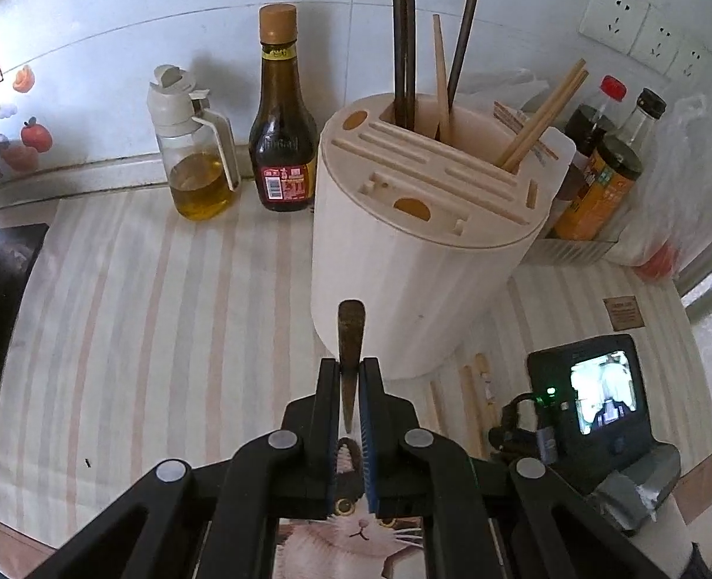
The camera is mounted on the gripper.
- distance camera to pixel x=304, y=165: 35.0 centimeters
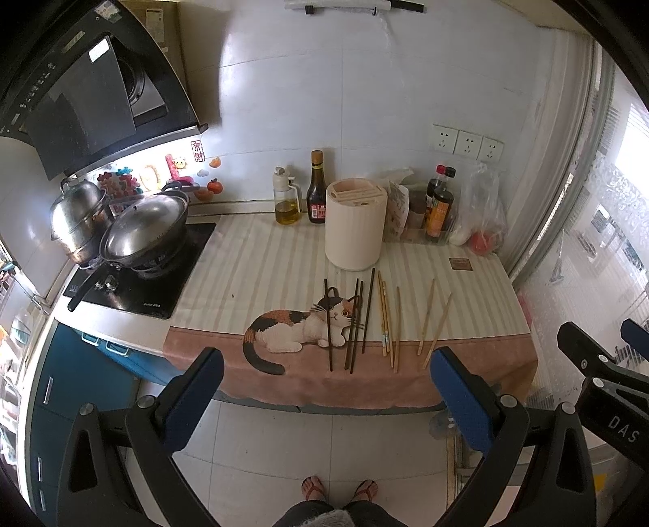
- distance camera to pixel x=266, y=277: 63.8 centimeters
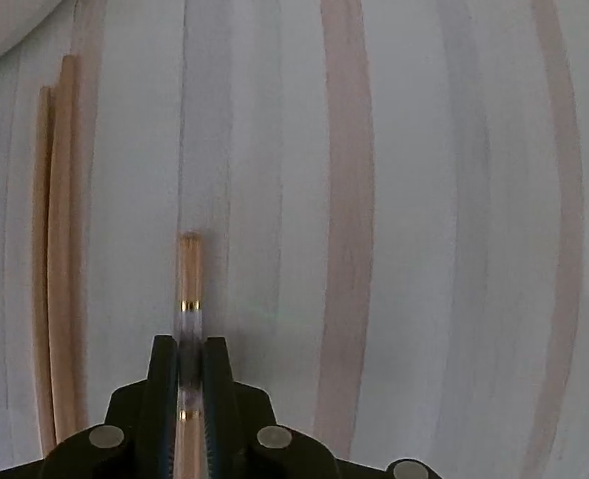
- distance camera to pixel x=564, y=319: 11.8 centimeters
